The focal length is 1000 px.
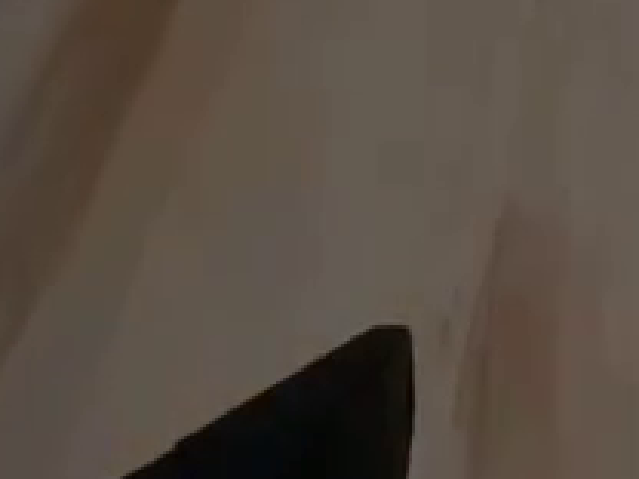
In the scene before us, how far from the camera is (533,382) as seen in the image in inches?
10.58

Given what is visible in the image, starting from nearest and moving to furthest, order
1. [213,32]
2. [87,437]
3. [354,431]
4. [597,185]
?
[354,431] < [87,437] < [597,185] < [213,32]

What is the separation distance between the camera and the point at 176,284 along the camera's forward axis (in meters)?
0.280

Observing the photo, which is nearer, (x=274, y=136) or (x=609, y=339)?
(x=609, y=339)

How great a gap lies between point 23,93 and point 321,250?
0.317 ft

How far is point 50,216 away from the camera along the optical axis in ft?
0.948

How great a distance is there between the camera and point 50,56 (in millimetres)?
319

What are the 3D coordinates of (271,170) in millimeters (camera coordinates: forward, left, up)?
(302, 12, 20)

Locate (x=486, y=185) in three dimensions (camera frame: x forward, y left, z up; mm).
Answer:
(304, -51, 16)

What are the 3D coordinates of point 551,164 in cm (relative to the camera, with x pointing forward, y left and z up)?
(31.0, -7.3, 2.4)

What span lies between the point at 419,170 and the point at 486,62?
53 millimetres

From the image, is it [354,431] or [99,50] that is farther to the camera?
[99,50]

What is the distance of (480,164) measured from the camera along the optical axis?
308 millimetres

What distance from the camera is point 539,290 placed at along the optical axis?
11.22 inches

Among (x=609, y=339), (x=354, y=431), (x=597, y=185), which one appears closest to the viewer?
(x=354, y=431)

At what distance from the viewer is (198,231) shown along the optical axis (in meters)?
0.289

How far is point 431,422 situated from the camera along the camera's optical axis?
0.262 m

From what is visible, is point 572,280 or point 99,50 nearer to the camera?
point 572,280

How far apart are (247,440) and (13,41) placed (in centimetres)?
26.5

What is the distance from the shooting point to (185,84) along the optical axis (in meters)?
0.317

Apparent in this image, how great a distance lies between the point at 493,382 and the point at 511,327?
0.018m

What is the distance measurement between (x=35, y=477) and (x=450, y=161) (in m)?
0.141

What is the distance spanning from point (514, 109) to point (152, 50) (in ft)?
0.370
